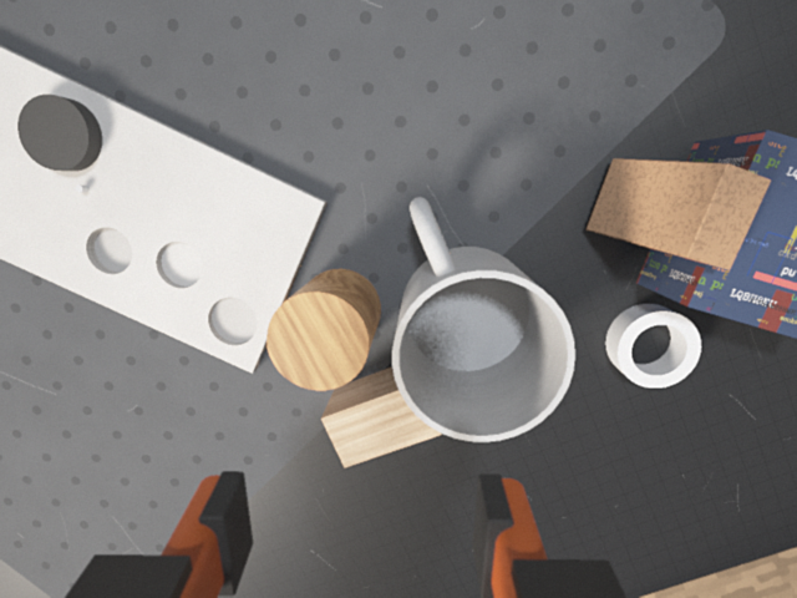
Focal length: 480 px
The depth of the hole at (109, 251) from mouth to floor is 0.008 m.
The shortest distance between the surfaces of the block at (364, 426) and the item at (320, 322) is 0.023 m.
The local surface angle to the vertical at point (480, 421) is 0 degrees.
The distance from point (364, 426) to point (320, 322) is 0.076 m.
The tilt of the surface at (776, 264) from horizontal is 0 degrees.
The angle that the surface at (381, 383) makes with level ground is 90 degrees.
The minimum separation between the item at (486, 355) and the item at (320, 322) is 0.013 m.
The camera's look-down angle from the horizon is 76 degrees.
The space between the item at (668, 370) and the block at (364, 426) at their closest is 0.111 m.
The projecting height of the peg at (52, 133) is 0.012 m.
